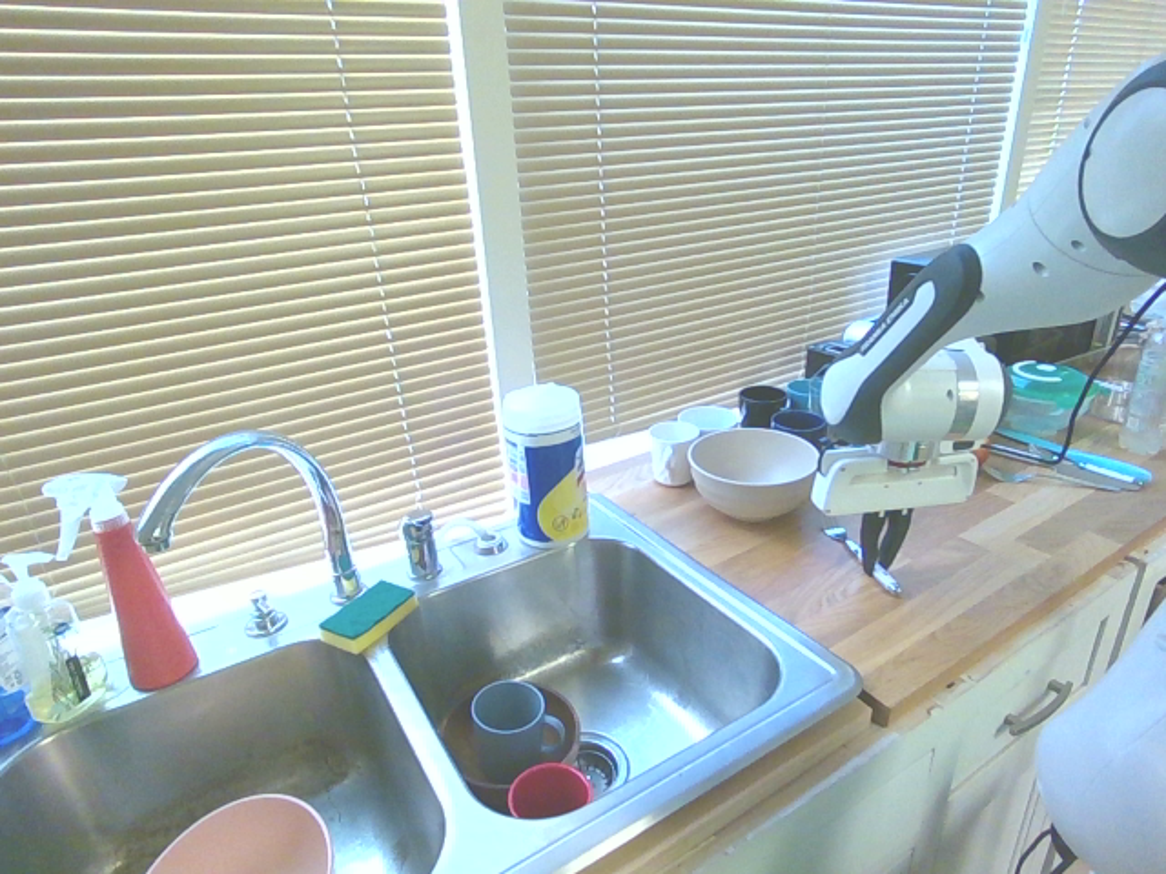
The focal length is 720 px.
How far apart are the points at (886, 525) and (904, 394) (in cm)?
25.5
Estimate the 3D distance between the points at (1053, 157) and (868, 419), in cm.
27.4
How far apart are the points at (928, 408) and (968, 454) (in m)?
0.199
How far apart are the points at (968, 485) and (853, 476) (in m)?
0.152
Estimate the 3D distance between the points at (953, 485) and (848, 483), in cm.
13.8
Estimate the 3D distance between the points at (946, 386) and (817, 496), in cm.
21.8
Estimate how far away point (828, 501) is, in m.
0.846
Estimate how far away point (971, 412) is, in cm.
69.0
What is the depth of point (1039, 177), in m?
0.497
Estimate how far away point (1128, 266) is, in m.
0.472
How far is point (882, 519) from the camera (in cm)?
87.9
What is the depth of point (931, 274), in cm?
57.6
